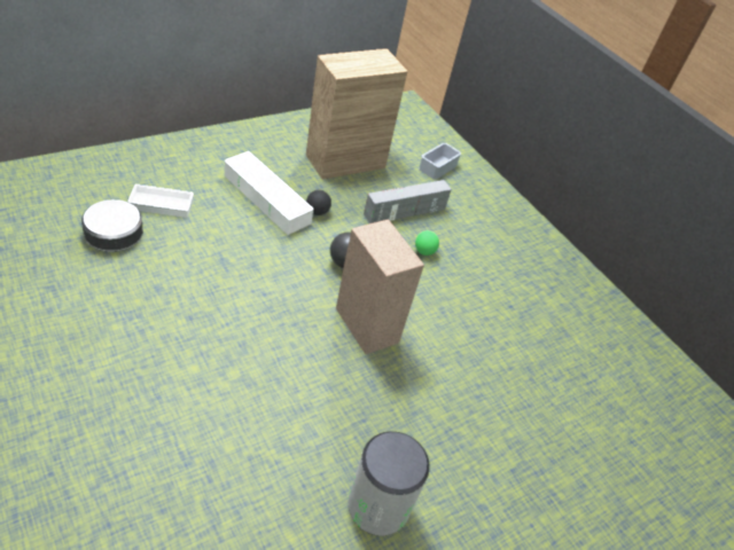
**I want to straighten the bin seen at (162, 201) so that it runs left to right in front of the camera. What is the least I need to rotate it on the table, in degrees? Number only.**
2

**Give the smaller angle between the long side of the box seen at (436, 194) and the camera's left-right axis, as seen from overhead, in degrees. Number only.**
26

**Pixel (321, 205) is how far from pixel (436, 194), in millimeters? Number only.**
202

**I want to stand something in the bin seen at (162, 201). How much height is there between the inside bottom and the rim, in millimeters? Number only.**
15

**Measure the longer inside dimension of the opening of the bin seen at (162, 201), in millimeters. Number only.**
88

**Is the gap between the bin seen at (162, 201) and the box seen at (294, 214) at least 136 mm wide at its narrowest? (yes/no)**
No

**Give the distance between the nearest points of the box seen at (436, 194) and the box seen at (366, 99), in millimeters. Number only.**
106

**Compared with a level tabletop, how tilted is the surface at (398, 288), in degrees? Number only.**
90

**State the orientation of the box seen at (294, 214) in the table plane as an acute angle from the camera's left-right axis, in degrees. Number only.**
47

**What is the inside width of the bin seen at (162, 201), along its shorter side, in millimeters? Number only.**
40

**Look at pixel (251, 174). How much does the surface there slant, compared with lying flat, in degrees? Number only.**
1

